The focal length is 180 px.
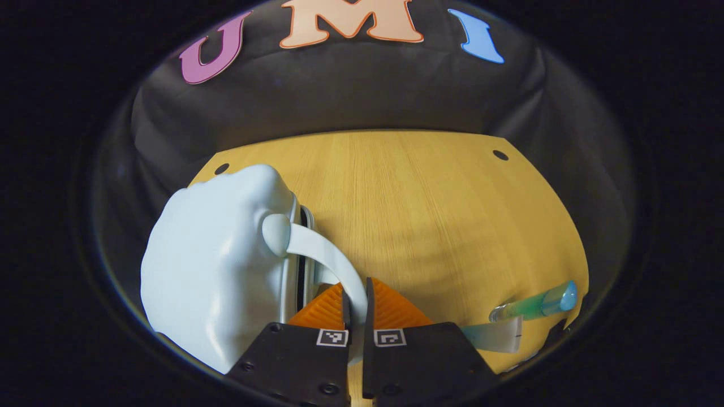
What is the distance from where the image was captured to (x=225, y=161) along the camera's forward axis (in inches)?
17.76

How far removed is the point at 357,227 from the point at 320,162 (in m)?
0.212

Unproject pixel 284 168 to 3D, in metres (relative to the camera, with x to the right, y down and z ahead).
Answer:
(-0.179, -0.099, 0.392)

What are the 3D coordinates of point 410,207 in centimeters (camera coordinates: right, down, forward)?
(8.3, 0.2, 29.5)

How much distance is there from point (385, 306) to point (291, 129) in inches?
21.55

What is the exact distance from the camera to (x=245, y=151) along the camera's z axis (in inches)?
18.65

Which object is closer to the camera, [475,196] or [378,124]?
[475,196]

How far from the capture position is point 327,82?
35.0cm

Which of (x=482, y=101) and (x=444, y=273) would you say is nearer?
(x=444, y=273)

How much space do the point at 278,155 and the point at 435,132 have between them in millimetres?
461

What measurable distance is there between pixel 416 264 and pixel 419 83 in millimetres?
479

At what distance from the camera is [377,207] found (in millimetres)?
300

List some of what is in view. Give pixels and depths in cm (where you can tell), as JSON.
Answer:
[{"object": "flat pale sachet", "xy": [495, 335]}, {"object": "bench", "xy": [429, 214], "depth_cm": 28.1}, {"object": "suitcase", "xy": [218, 271], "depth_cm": 8.9}, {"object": "handle", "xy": [326, 254], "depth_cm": 13.2}, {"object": "skin care tube", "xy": [537, 304]}]

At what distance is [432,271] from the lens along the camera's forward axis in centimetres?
21.6

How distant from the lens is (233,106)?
0.354 metres

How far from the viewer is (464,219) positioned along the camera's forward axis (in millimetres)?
269

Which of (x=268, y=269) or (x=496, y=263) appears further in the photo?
(x=496, y=263)

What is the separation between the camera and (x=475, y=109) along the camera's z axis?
0.410 meters
